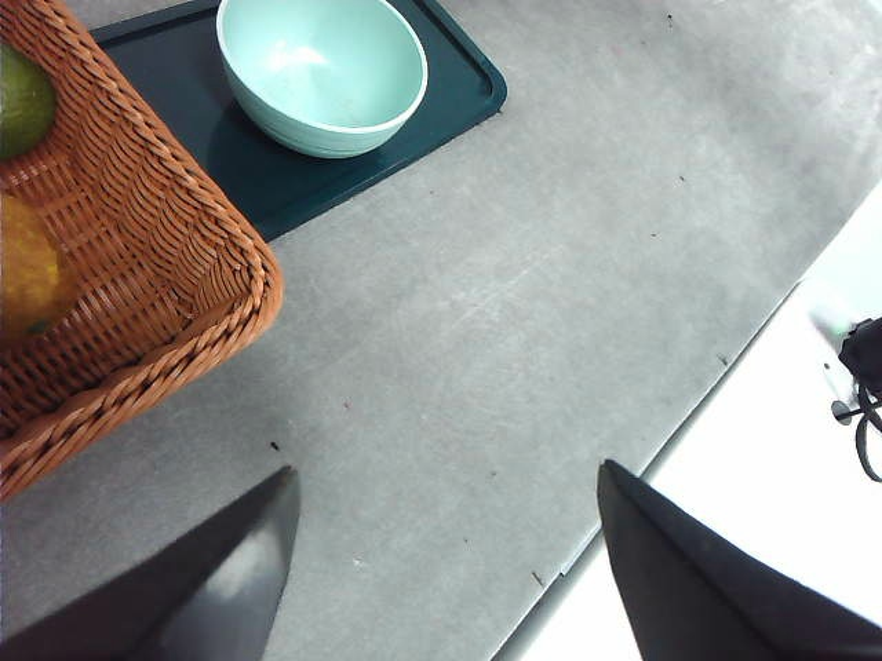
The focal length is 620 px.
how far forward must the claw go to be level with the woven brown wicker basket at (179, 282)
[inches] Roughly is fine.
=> 8
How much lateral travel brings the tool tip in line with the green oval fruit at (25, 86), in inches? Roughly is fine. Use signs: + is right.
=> -8
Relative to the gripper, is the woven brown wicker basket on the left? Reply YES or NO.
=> YES
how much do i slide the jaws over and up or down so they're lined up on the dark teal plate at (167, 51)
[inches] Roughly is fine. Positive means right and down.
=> (-7, -4)
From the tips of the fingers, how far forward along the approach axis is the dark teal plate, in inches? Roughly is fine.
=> 13
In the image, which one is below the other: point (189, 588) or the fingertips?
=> point (189, 588)
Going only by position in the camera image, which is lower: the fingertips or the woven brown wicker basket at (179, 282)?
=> the fingertips
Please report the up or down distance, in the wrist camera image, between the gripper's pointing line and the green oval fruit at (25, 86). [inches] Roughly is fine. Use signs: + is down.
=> -3
